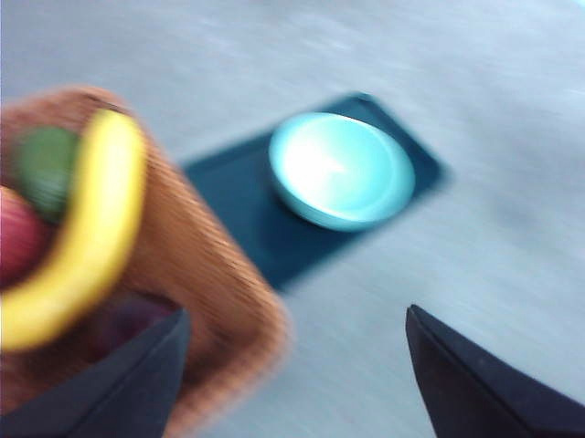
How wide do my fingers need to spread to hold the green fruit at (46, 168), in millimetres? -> About 44 millimetres.
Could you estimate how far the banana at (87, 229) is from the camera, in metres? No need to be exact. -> The banana at (87, 229) sits about 0.30 metres away.
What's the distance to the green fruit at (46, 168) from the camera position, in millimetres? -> 309 millimetres or so.
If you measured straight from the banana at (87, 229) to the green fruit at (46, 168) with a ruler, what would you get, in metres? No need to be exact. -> Looks like 0.06 metres.
